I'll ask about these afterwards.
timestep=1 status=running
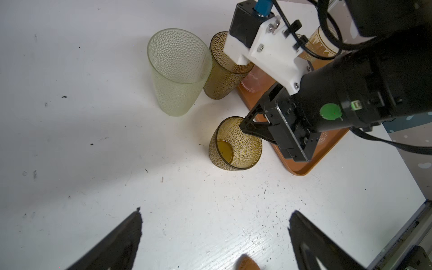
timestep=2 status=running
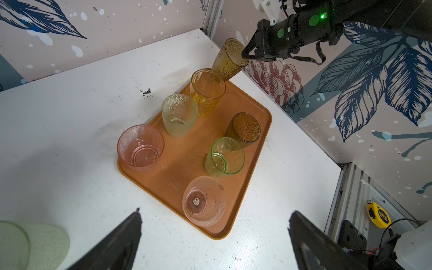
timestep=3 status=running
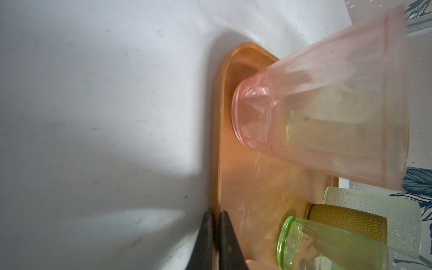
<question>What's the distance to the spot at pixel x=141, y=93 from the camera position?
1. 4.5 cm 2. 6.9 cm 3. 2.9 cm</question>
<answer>2</answer>
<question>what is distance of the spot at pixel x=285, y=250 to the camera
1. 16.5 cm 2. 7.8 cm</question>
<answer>1</answer>
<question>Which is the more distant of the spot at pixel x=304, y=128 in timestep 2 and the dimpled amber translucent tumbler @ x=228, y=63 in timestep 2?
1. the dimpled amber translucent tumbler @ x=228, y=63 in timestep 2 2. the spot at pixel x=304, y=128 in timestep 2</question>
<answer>2</answer>
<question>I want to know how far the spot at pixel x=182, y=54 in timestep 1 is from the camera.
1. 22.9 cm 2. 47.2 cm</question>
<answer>1</answer>
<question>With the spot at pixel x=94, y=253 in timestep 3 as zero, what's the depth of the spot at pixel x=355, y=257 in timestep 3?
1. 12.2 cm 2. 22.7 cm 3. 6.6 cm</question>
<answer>3</answer>
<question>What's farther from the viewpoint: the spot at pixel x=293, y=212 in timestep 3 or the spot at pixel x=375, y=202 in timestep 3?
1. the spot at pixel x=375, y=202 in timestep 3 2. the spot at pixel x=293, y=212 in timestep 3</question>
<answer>1</answer>
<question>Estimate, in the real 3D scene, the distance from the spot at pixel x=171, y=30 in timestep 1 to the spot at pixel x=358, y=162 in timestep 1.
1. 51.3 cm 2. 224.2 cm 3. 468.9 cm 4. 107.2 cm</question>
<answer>1</answer>
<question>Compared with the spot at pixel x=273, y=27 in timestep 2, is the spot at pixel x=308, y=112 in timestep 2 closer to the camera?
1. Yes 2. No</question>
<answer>2</answer>
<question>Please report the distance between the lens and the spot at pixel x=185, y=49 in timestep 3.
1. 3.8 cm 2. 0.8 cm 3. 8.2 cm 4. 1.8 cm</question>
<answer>3</answer>
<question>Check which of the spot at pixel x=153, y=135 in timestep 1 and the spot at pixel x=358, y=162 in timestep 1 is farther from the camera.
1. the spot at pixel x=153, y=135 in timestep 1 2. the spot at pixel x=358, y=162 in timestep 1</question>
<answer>2</answer>
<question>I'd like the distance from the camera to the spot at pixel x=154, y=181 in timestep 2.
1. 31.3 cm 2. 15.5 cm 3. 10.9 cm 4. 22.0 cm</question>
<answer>1</answer>
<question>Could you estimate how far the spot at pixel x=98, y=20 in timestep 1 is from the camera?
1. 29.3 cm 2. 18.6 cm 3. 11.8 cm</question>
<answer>1</answer>
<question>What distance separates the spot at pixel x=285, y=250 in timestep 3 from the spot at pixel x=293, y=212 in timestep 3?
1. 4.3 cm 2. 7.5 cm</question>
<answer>1</answer>
